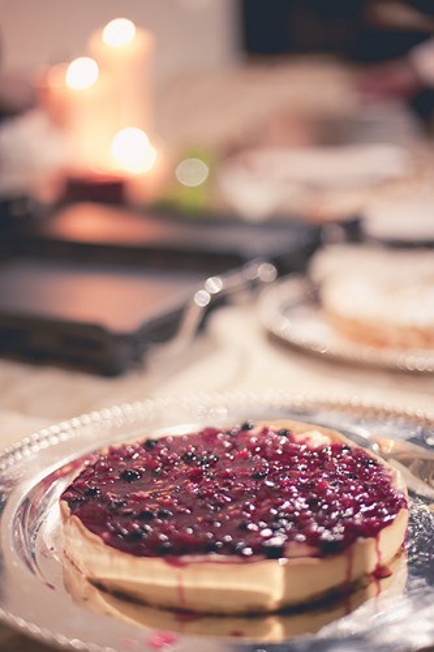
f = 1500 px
| distance camera to the tart crust near (235, 571) | 1.016 m. |
| depth to the cream tart near (235, 517) | 1.048 m. |
| pixel (347, 471) observed depth | 1.099 m. |
| lens-to-pixel (55, 537) distance | 1.098 m. |
| depth at pixel (146, 528) | 1.043 m. |
| sensor-to-pixel (382, 489) distance | 1.084 m. |
